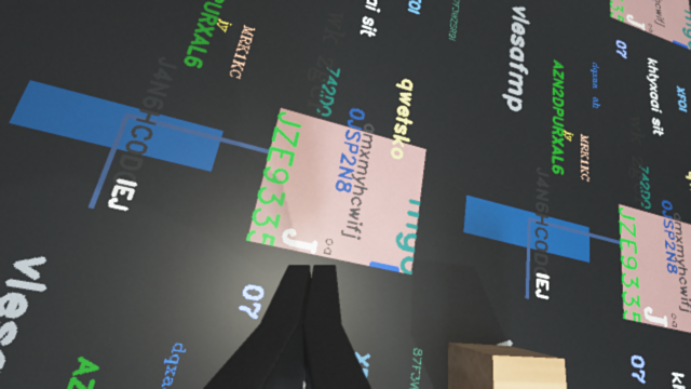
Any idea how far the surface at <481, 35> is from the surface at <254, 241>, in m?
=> 0.150 metres
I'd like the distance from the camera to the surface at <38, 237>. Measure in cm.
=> 11.4 centimetres
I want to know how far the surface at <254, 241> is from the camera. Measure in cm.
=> 13.0 centimetres
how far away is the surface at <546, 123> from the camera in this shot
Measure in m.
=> 0.179 metres
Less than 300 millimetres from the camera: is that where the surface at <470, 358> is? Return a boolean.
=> true
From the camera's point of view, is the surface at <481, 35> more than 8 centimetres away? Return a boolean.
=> true
